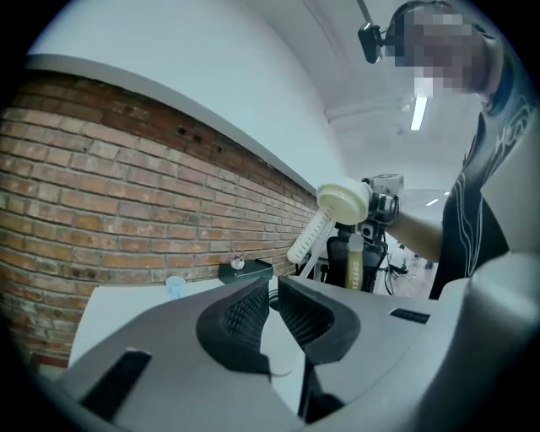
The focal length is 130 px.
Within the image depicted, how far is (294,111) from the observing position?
825mm

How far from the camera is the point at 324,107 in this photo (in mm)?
1532

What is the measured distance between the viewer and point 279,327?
11.42 inches

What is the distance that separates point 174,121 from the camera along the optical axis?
14.49 inches

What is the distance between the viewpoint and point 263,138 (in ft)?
1.904

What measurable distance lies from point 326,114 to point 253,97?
1.630 m

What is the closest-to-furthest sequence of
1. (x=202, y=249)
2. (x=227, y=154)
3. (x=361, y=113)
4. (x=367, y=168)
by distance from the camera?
(x=202, y=249) < (x=227, y=154) < (x=361, y=113) < (x=367, y=168)

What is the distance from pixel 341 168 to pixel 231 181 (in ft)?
7.667

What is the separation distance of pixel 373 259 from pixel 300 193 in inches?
34.34

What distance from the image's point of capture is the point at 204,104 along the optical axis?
1.103 feet

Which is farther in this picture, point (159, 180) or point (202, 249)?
point (202, 249)

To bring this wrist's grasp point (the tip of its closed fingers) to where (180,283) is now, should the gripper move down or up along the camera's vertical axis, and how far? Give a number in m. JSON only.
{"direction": "down", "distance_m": 0.193}

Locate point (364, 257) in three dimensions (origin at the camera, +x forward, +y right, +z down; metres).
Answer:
(0.893, 0.788, 0.357)

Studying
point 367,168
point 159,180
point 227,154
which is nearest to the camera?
point 159,180

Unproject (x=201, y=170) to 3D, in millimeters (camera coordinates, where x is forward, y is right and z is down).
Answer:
(490, -297, -194)

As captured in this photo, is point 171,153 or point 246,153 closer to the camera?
point 171,153

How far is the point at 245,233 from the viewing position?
68.9 cm

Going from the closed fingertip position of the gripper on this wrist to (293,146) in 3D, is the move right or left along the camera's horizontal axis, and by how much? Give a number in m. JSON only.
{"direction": "right", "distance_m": 0.146}

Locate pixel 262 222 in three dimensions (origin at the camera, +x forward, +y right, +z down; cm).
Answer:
(79.5, -4.9, 4.5)

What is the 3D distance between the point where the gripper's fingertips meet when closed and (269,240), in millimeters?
751

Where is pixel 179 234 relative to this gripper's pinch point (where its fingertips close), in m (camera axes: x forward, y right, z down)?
(0.321, -0.363, 0.024)

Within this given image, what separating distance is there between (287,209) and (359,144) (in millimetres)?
2722

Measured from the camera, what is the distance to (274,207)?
88.3 centimetres

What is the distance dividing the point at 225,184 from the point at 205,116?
0.312 metres

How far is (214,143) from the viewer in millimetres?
524

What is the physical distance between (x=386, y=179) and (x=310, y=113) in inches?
51.78

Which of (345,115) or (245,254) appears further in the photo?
(345,115)
